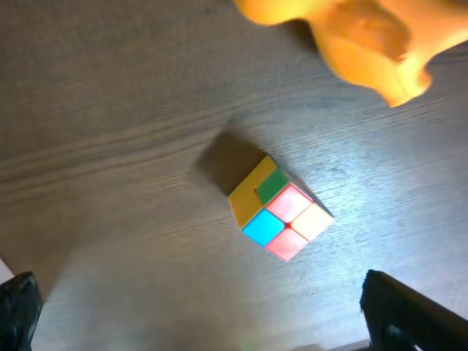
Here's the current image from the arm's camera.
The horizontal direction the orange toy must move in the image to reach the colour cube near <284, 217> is left.
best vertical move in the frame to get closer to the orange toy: up
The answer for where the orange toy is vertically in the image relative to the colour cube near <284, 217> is up.
